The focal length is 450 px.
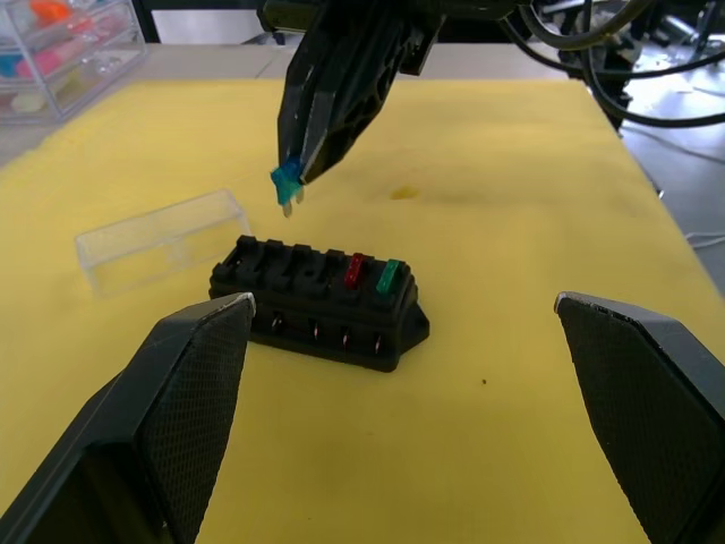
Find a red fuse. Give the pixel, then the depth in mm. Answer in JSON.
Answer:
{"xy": [354, 271], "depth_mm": 186}

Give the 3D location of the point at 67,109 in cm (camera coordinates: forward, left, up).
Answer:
(49.3, 33.1, 17.4)

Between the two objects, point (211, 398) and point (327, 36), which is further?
point (327, 36)

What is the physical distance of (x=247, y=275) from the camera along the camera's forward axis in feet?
0.635

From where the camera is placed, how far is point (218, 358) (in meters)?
0.081

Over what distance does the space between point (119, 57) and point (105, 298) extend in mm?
519

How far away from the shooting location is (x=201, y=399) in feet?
0.237

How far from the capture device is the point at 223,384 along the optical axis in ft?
0.273

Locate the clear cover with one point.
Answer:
(160,238)

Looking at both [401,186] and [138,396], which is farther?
[401,186]

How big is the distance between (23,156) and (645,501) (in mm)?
480

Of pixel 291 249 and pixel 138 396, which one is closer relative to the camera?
pixel 138 396

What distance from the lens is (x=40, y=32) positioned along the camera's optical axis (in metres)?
0.463

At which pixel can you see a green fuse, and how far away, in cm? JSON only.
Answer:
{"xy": [387, 275], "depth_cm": 18.4}

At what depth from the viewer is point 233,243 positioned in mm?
256

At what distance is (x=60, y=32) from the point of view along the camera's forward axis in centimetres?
49.4

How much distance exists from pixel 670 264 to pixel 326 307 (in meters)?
0.186

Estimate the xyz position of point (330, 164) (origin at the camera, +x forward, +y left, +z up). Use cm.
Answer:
(15.5, 1.1, 3.5)

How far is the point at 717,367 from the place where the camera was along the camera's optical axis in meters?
0.064
